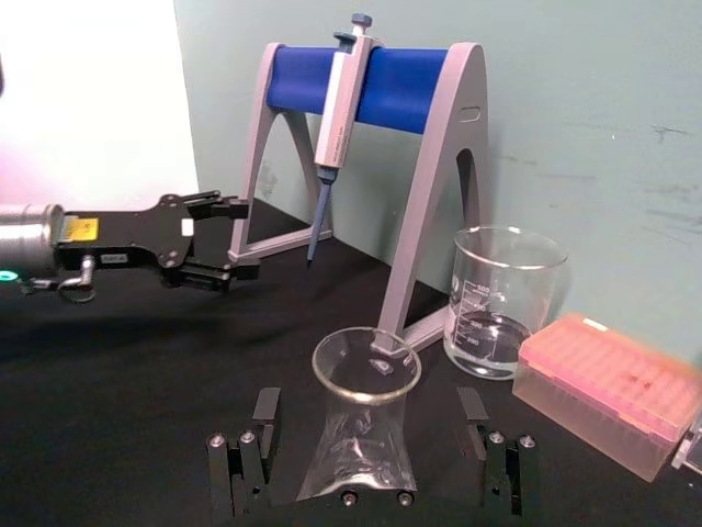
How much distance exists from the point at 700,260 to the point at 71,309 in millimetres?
595

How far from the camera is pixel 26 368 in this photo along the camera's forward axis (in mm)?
385

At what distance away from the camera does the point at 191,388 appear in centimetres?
36.9

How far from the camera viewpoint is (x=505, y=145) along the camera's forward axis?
424 mm

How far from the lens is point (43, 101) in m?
0.847

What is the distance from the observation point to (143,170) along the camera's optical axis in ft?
3.317

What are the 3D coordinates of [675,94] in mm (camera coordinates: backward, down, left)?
(-310, -122, -237)

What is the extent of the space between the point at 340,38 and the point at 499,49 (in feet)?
0.493

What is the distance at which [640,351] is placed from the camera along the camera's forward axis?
35.0 centimetres

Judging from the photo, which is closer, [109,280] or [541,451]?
[541,451]

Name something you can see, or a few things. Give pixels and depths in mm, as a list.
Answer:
- flask (362, 440): 183 mm

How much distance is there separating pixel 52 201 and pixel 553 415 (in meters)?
1.017

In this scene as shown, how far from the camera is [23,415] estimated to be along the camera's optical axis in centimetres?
33.7

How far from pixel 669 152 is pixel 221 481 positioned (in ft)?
1.218

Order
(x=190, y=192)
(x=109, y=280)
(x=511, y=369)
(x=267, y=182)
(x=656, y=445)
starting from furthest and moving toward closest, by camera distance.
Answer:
(x=190, y=192) > (x=267, y=182) > (x=109, y=280) > (x=511, y=369) > (x=656, y=445)

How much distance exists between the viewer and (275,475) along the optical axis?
29.7 centimetres

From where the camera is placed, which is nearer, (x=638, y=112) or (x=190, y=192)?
(x=638, y=112)

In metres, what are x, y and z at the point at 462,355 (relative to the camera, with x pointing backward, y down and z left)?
(-0.396, 0.084, -0.105)
